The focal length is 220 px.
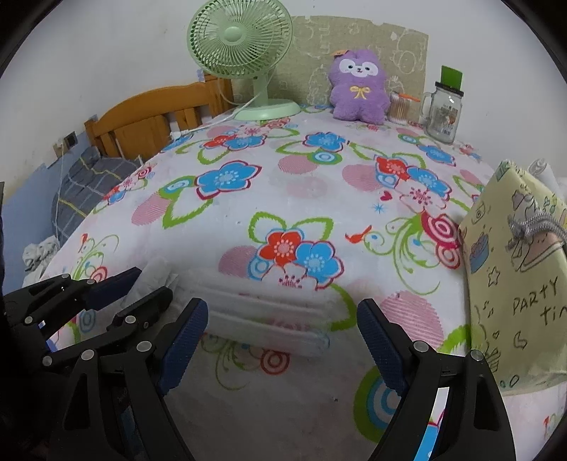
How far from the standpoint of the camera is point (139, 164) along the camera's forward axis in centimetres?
78.3

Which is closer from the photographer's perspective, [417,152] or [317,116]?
[417,152]

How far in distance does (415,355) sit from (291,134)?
1.254ft

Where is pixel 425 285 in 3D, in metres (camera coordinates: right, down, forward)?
(0.114, 0.034, 0.144)

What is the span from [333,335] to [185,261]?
0.133m

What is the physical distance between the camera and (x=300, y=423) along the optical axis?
3.60 inches

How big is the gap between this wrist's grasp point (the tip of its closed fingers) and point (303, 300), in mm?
23

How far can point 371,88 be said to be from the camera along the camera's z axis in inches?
14.13

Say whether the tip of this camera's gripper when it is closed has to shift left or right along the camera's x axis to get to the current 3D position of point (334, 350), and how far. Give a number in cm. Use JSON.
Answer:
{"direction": "right", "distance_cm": 3.1}

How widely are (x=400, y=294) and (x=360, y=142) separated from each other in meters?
0.281

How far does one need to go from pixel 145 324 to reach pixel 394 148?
1.344ft

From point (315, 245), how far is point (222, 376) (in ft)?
0.402

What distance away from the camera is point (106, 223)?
0.226 metres

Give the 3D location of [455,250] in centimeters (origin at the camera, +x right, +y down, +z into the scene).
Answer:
(17.0, 0.8, 16.3)

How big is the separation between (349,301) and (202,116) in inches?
29.99

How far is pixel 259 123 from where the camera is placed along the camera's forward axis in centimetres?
41.8

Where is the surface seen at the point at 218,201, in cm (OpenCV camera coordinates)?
(-7.0, -4.6, 23.1)

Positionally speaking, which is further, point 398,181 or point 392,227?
point 398,181

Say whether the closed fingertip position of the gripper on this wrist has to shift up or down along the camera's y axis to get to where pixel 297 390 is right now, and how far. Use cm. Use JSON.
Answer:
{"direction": "down", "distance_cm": 4.9}

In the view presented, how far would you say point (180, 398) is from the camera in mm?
101

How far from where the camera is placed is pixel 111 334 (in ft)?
0.266

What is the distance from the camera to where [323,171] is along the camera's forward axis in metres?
0.261

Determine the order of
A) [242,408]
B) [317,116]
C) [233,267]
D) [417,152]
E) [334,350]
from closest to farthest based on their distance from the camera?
1. [242,408]
2. [334,350]
3. [233,267]
4. [417,152]
5. [317,116]

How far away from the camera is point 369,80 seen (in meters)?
0.354

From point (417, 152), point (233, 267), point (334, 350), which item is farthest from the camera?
point (417, 152)

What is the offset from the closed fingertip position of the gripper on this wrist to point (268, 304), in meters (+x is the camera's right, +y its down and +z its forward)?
(-0.011, 0.006, 0.018)

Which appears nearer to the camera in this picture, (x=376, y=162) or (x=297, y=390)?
(x=297, y=390)
